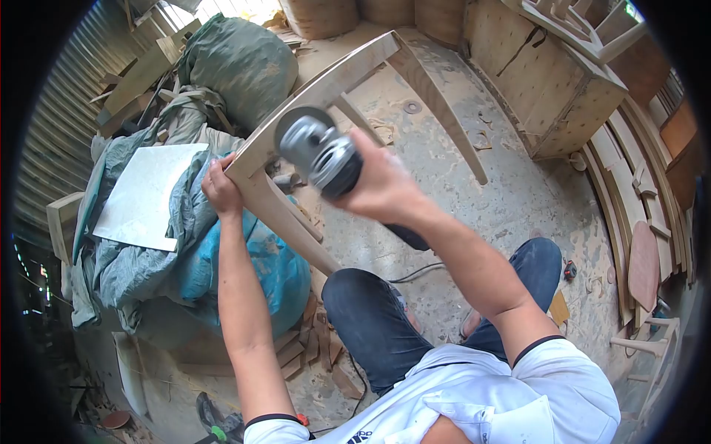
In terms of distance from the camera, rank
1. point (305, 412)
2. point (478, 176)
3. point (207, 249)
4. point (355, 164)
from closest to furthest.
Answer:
point (355, 164) < point (207, 249) < point (478, 176) < point (305, 412)

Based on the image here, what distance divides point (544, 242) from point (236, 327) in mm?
599

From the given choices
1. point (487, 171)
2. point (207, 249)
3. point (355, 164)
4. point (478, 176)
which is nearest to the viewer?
point (355, 164)

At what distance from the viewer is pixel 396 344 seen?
0.423 meters

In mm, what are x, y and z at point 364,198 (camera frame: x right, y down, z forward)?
(2, -33, 257)

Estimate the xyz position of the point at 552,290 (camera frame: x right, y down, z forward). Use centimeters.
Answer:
(41.9, 13.7, 35.7)

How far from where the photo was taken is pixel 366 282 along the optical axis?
399 millimetres

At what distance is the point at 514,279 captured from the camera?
10.10 inches

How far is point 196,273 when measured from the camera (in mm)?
448

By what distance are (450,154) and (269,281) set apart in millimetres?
892

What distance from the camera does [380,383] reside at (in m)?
0.452

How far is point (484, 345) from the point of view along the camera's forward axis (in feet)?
1.497

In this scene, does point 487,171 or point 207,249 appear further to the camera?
point 487,171

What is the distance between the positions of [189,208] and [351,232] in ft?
1.962

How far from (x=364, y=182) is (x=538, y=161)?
3.696 ft

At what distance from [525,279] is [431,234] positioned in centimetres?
32.5

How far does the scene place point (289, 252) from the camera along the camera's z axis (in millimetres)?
574

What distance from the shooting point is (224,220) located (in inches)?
13.26

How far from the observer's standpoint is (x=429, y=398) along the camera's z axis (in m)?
0.221

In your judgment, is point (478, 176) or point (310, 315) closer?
point (478, 176)

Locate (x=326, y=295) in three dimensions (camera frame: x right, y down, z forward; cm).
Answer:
(-6.7, 12.4, 40.7)

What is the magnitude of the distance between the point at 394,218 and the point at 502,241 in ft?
2.526

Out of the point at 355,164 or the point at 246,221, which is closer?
the point at 355,164
